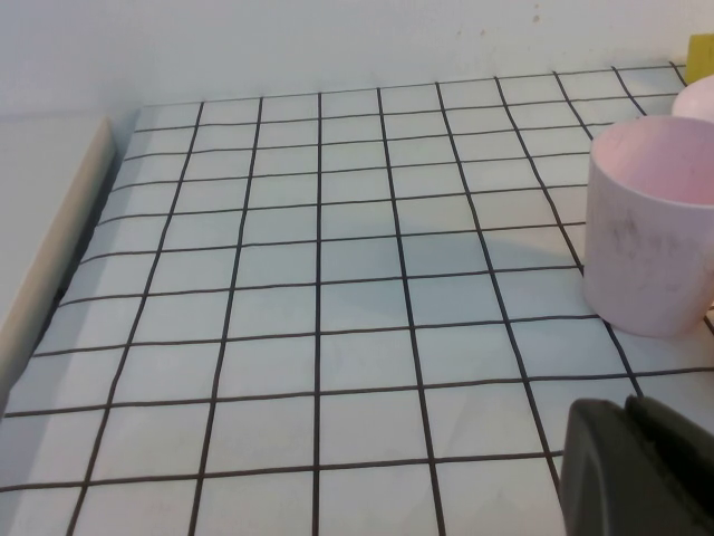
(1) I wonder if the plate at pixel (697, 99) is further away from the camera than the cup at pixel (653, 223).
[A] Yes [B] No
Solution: [A]
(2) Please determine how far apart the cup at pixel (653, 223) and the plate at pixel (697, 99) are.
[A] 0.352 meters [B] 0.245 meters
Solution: [B]
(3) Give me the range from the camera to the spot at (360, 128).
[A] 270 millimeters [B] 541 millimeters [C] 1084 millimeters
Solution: [B]
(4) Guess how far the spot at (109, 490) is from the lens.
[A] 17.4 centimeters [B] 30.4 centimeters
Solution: [B]
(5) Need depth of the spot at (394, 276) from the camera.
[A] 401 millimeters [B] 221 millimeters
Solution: [A]
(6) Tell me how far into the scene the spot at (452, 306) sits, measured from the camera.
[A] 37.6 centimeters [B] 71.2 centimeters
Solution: [A]
